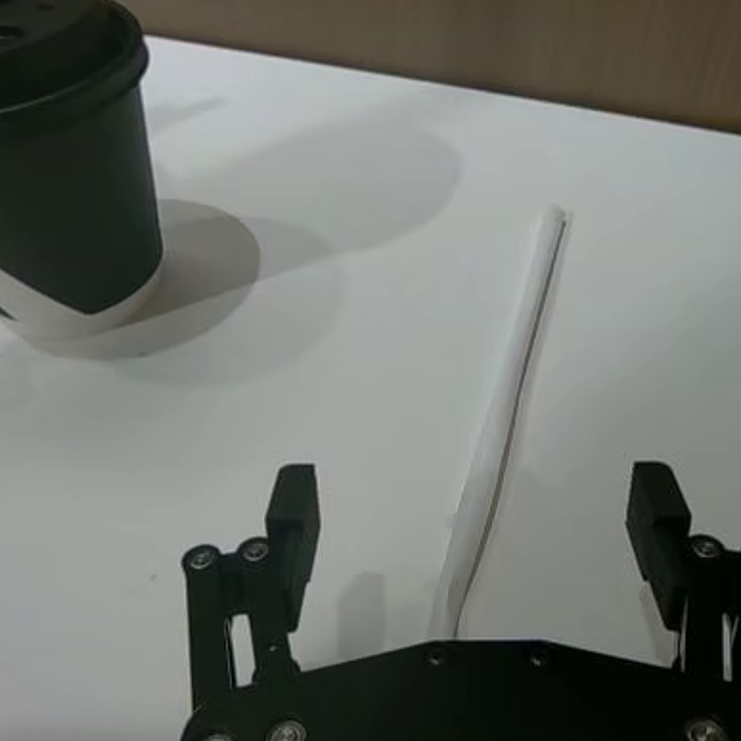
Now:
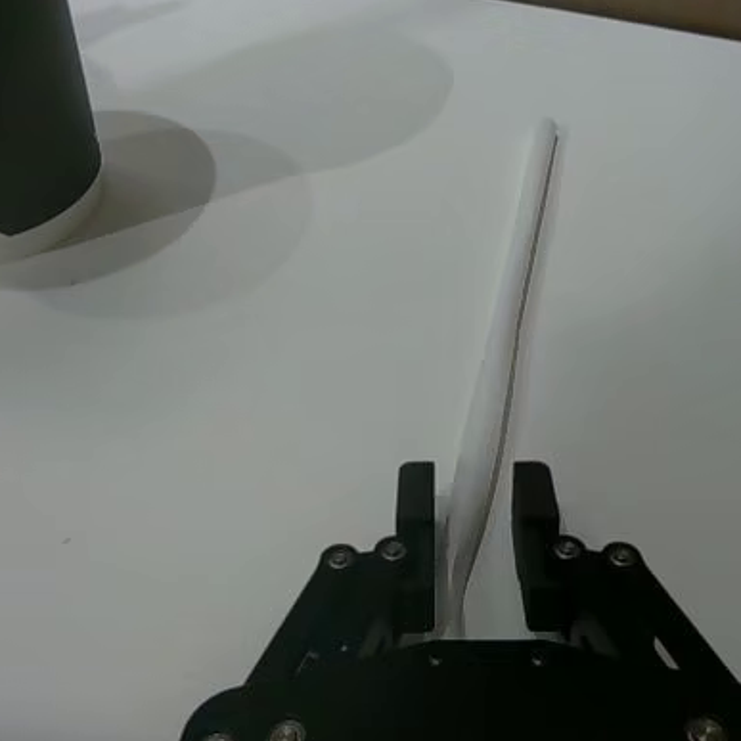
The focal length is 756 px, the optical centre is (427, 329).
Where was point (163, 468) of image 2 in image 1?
[226, 513]
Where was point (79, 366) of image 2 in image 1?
[150, 427]
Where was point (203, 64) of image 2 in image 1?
[244, 157]
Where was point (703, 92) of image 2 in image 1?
[683, 177]
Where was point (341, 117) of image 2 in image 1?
[366, 204]
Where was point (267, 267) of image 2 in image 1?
[306, 339]
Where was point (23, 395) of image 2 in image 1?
[104, 452]
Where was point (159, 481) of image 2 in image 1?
[223, 524]
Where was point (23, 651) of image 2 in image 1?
[117, 667]
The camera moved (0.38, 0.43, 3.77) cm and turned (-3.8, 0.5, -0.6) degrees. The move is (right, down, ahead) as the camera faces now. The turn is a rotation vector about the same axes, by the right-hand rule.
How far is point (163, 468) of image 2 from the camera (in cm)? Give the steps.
In image 1: (226, 513)
Lens distortion: small
Without the rotation = (226, 513) rotated by (3.8, -0.5, 0.6) degrees = (220, 459)
Disparity in x = 220 - 163 = 57 px
Pixels from centre = 220 - 427 = -207 px
Depth = (focal length · move right - pixels from centre · move ahead) / disparity = (756 · 0.38 - (-207) · 3.77) / 57 = (287.28 - (-780.39)) / 57 = 1067.67 / 57 = 18.7 cm
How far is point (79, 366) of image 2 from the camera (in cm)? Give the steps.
In image 1: (150, 427)
Lens distortion: small
Without the rotation = (150, 427) rotated by (3.8, -0.5, 0.6) degrees = (143, 374)
Disparity in x = 143 - 79 = 64 px
Pixels from centre = 143 - 427 = -284 px
Depth = (focal length · move right - pixels from centre · move ahead) / disparity = (756 · 0.38 - (-284) · 3.77) / 64 = (287.28 - (-1070.68)) / 64 = 1357.96 / 64 = 21.2 cm
